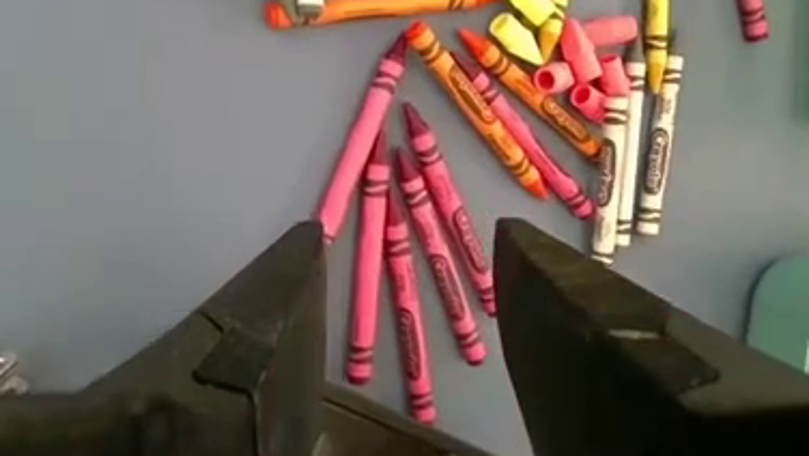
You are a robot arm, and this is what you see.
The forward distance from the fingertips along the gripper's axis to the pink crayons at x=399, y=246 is 13.1 centimeters.
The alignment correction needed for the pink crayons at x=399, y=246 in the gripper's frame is 1.1 centimeters to the right and 6.8 centimeters down.
